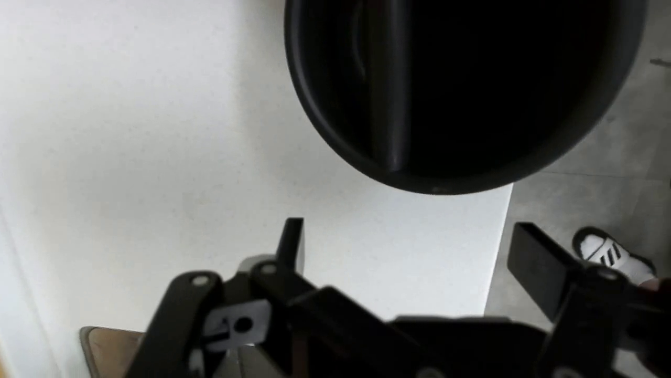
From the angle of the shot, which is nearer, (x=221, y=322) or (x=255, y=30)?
(x=221, y=322)

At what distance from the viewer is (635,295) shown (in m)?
0.11

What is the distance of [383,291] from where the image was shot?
44.8 centimetres

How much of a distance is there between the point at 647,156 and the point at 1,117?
1.57 metres

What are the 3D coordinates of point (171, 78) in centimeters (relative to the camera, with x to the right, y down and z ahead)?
(-16.6, -11.2, 38.4)

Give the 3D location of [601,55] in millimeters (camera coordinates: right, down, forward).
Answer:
(124, -63, 181)

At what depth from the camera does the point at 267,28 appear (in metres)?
0.35

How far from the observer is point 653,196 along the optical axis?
1267 millimetres

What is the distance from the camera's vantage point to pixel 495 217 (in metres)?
0.40

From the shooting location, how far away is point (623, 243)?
134.0 centimetres

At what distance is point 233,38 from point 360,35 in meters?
0.12

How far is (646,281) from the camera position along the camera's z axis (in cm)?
127.2

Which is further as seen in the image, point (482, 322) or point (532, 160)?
point (532, 160)

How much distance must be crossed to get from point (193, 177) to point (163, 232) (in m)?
0.09

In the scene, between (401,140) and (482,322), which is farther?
(401,140)

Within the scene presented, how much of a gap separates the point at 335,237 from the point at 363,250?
34 mm

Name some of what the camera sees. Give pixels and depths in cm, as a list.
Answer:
- black bin (446, 184): 23.0 cm

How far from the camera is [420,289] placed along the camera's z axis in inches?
17.35
